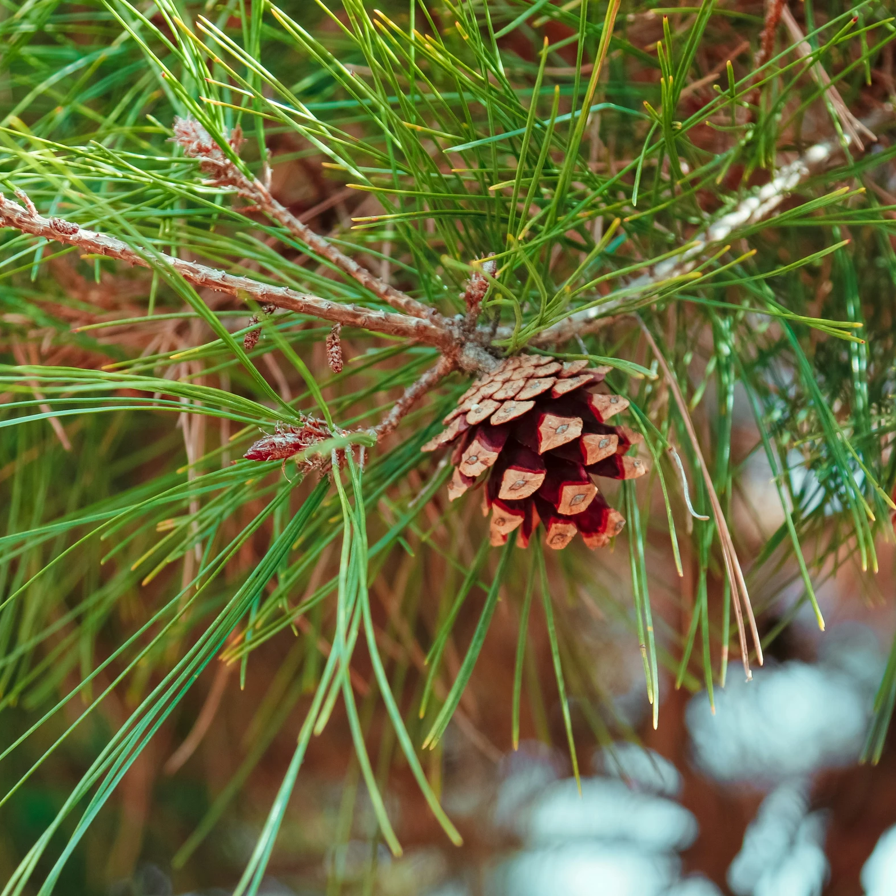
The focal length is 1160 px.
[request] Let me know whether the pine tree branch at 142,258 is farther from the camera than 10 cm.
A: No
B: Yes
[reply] B: Yes
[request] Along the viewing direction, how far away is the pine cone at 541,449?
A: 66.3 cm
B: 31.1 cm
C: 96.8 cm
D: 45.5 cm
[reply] B: 31.1 cm
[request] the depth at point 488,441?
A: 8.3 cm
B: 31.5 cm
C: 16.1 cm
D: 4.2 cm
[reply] B: 31.5 cm
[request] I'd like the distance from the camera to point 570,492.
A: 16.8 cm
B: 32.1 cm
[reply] B: 32.1 cm
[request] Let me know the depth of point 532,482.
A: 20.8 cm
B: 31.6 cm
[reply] B: 31.6 cm
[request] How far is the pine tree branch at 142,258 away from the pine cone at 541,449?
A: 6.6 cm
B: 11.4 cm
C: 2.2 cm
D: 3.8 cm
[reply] B: 11.4 cm
